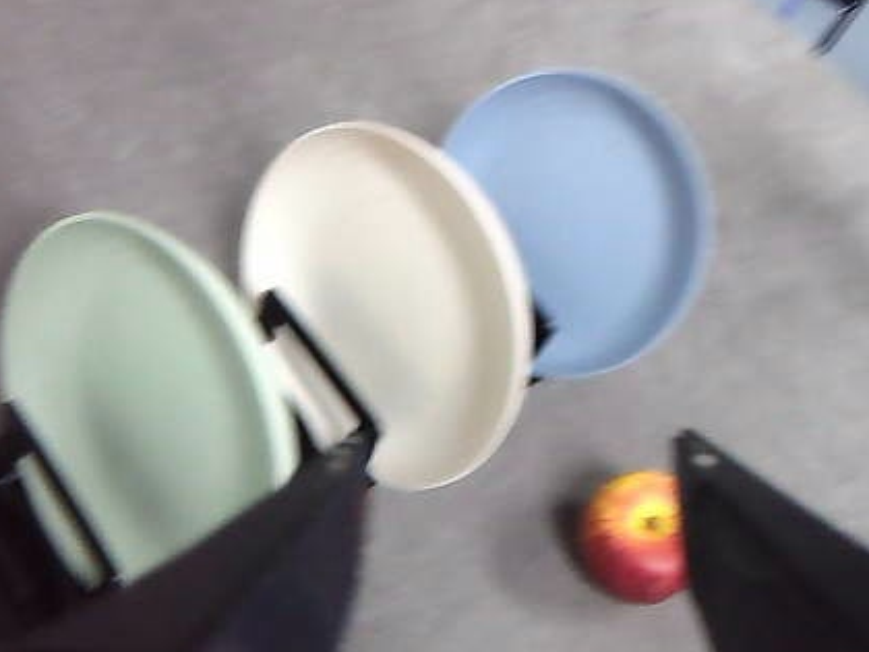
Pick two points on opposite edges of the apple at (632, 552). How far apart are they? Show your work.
Real span: about 6.9 cm
Opposite edges: (624, 474), (637, 600)
Span in pixels = sqrt((637 - 624)^2 + (600 - 474)^2) = 127 px
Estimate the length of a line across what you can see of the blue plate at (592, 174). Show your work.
Real span: about 18.9 cm
Opposite edges: (540, 73), (650, 346)
Span in pixels = sqrt((650 - 540)^2 + (346 - 73)^2) = 294 px
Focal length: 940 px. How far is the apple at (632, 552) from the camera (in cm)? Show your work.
Depth = focal length * real span / span in pixels = 940 * 6.9 / 127 = 51.1 cm
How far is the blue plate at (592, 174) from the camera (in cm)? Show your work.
Depth = focal length * real span / span in pixels = 940 * 18.9 / 294 = 60.4 cm
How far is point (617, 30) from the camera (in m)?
0.910
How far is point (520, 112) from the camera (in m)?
0.621
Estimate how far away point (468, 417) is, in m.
0.472
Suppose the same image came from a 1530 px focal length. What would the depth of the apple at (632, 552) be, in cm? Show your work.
Depth = focal length * real span / span in pixels = 1530 * 6.9 / 127 = 83.1 cm
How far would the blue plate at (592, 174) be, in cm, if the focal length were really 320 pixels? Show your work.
Depth = focal length * real span / span in pixels = 320 * 18.9 / 294 = 20.6 cm
